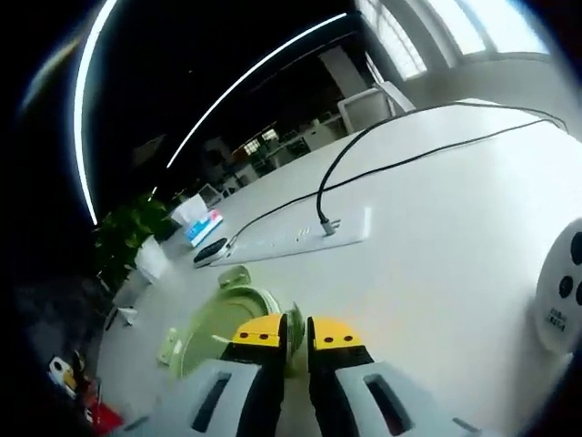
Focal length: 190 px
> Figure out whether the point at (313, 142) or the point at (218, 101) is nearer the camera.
the point at (313, 142)
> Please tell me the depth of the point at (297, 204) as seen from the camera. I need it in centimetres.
34.6 cm
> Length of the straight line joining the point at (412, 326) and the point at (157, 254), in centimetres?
74.7 cm
